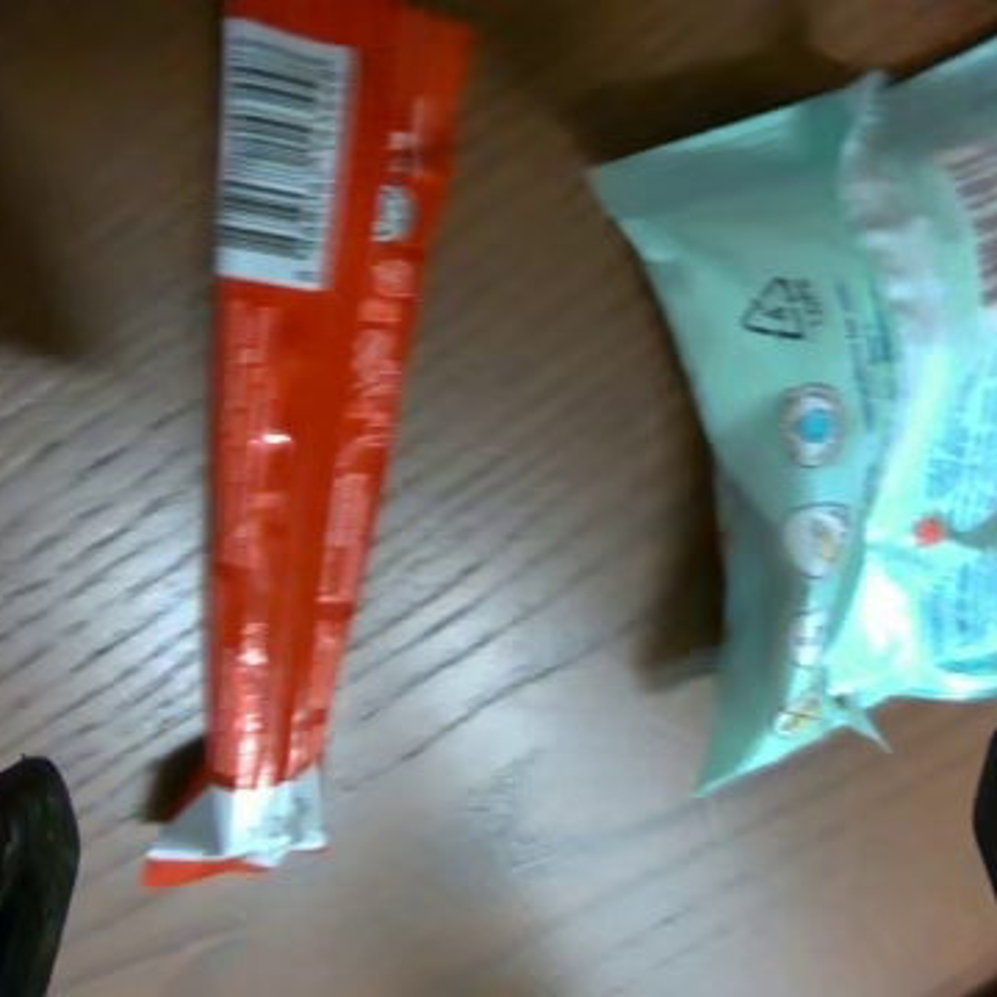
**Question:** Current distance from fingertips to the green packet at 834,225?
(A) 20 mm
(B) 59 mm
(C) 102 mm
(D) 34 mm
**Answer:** (C)

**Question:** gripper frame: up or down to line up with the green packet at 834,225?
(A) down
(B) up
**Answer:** (B)

